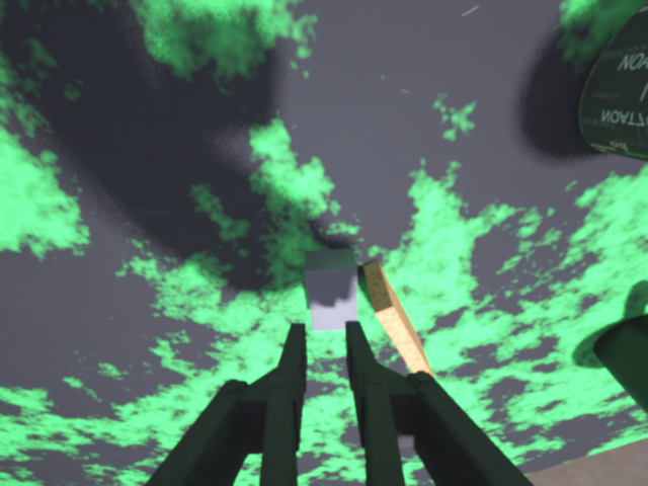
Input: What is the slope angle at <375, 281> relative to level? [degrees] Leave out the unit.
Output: 90
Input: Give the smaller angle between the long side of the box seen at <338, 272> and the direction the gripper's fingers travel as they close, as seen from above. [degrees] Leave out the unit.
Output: 87
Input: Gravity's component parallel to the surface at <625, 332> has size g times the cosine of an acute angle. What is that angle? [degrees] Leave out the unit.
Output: 8
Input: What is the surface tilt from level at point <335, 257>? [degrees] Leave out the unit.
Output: 90
